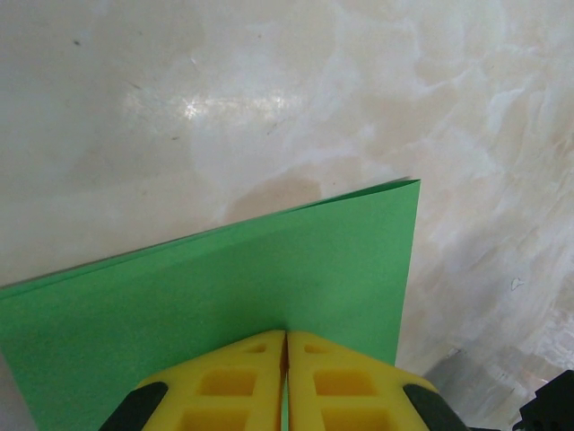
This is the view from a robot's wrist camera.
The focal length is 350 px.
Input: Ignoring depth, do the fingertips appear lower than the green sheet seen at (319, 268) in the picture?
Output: yes
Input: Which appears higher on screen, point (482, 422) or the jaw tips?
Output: the jaw tips
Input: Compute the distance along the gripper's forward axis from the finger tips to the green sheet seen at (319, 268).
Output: 0.6 cm
